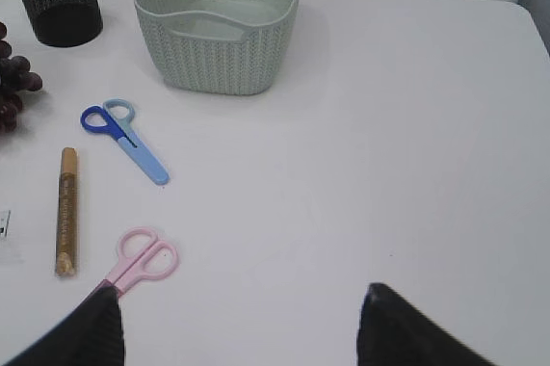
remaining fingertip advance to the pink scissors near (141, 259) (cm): 22.3
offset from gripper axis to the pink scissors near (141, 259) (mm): left: 74, down: 125
